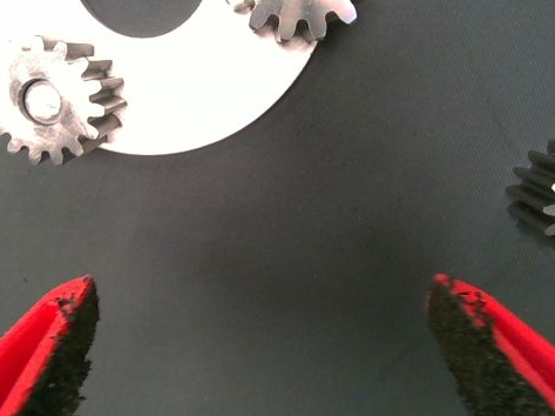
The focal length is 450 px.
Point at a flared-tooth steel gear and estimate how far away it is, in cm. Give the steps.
Position in the image: (58, 102)
Opposite edges: (8, 148), (92, 57)
Size in the image = sqrt((92 - 8)**2 + (148 - 57)**2) = 124 px
True size ~ 4.3 cm
Distance = focal length * true size / size in the image = 450 * 4.3 / 124 = 15.6 cm
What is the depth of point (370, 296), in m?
0.199
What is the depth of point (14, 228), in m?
0.196
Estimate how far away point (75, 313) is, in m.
0.083
